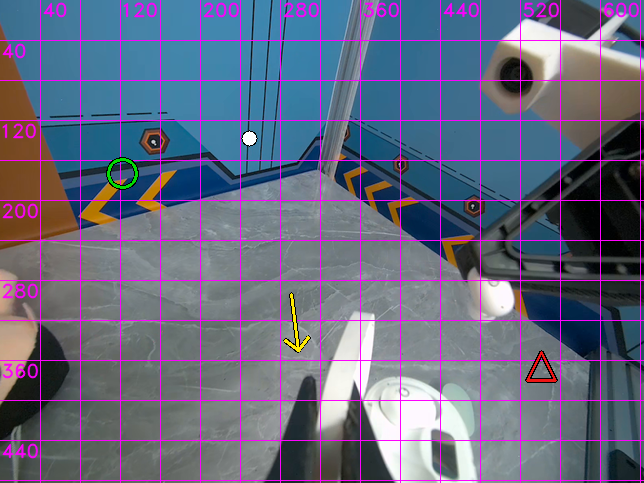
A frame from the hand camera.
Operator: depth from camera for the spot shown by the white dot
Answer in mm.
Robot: roughly 607 mm
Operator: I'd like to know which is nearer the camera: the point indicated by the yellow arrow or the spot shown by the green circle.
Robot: the point indicated by the yellow arrow
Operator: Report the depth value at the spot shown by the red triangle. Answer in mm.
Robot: roughly 439 mm
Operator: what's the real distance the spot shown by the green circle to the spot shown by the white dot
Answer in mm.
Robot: roughly 250 mm
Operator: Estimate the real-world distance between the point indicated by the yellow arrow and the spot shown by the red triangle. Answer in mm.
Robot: roughly 402 mm
